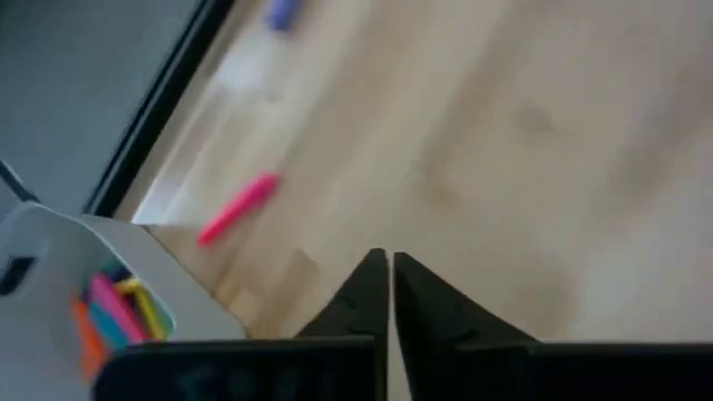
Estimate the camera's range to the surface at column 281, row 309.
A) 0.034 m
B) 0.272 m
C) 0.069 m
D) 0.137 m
B
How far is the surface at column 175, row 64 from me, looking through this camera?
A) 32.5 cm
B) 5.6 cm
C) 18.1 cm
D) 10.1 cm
A
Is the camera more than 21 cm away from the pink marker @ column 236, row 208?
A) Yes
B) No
A
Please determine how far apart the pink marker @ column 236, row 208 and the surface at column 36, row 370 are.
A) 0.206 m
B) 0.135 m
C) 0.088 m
A
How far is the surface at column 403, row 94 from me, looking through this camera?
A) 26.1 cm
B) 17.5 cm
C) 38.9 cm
A
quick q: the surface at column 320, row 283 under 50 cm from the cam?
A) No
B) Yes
B
